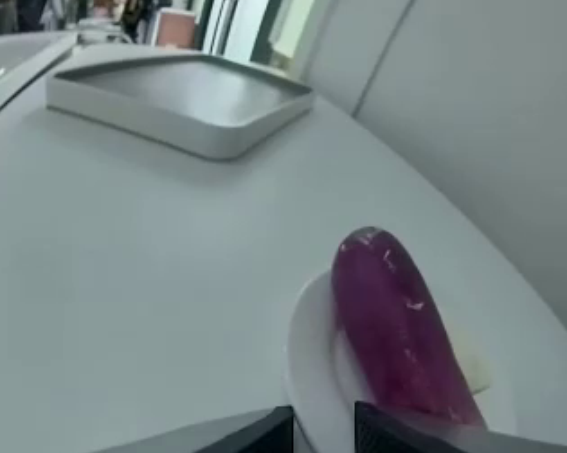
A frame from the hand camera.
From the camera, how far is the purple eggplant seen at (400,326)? From the lens, the purple eggplant seen at (400,326) is about 0.107 m away.
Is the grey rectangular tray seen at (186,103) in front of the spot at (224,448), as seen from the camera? No
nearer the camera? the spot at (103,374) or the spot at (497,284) Looking at the spot at (103,374) and the spot at (497,284), what sits nearer the lens is the spot at (103,374).
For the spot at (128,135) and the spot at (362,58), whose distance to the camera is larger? Between the spot at (128,135) and the spot at (362,58), the one lying at greater depth is the spot at (362,58).
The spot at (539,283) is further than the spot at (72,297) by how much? The camera's distance to the spot at (539,283) is greater than its distance to the spot at (72,297) by 0.254 m.
